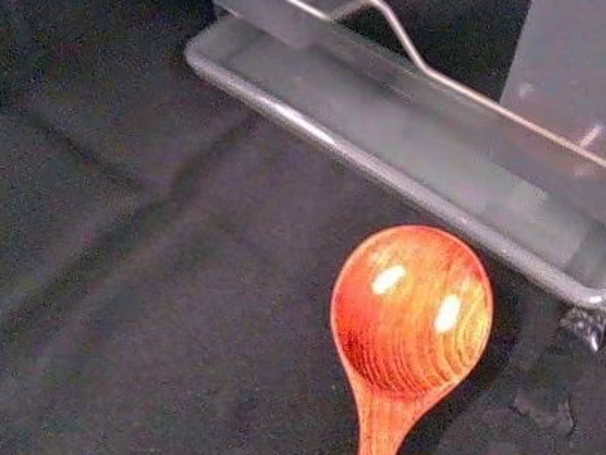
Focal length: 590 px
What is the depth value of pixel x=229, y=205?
Pixel x=229, y=205 lies at roughly 27.4 cm from the camera.
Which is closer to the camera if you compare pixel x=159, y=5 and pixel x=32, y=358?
Pixel x=159, y=5 and pixel x=32, y=358 differ in depth, and the closer of them is pixel x=32, y=358.
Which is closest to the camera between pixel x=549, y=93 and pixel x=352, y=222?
Between pixel x=549, y=93 and pixel x=352, y=222, the one more in the foreground is pixel x=549, y=93.
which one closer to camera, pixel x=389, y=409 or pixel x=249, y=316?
Looking at pixel x=389, y=409 and pixel x=249, y=316, what sits nearer the lens is pixel x=389, y=409.
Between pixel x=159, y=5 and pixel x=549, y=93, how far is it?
The estimated distance from pixel x=159, y=5 to pixel x=549, y=93 is 23.8 cm.
